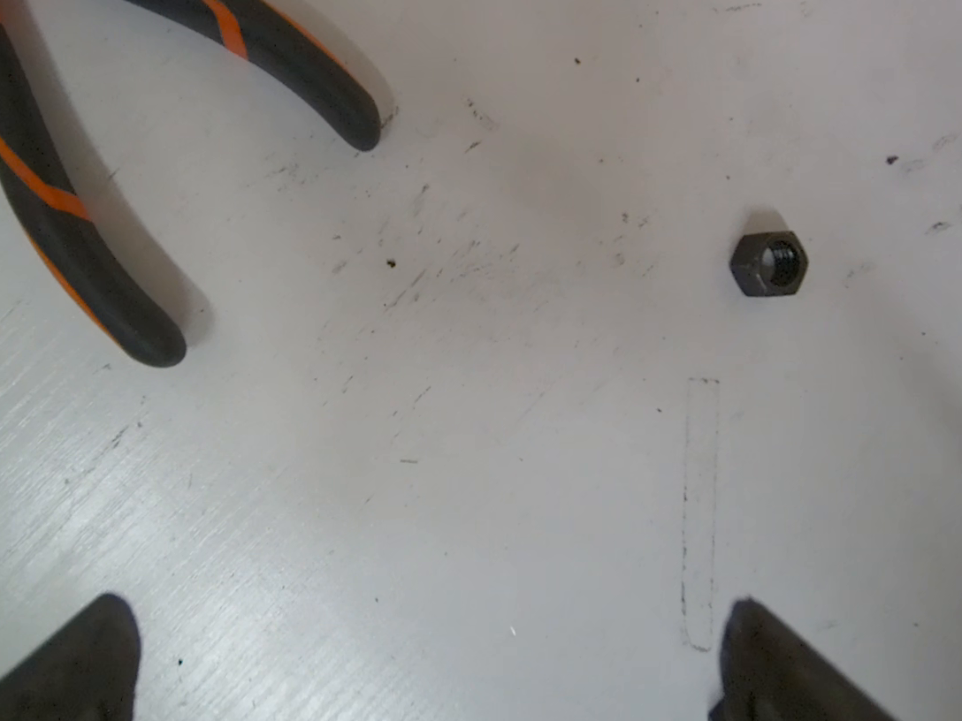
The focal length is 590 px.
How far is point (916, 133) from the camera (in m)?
0.223
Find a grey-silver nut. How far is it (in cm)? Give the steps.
Pixel: (771, 261)
Edges: (729, 264), (806, 264)
Span in pixels = 806 - 729 = 77 px
Actual span ≈ 2.5 cm
Depth = focal length × actual span / span in pixels = 590 × 2.5 / 77 = 19.2 cm
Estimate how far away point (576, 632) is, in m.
0.200
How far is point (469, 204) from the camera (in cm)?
19.2
